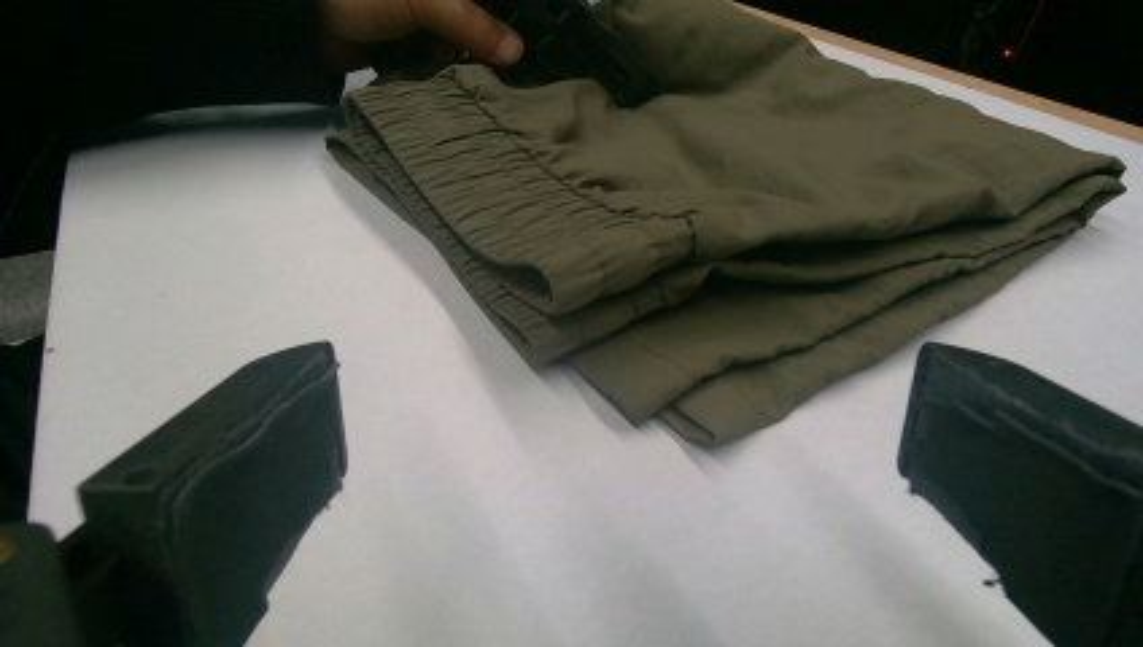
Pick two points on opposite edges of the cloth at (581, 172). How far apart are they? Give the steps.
Real span ≈ 25.5 cm
Opposite edges: (369, 87), (942, 317)
Span in pixels = √((942 − 369)² + (317 − 87)²) = 617 px
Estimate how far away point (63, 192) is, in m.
0.275
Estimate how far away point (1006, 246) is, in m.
0.235
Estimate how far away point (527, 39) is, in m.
0.297
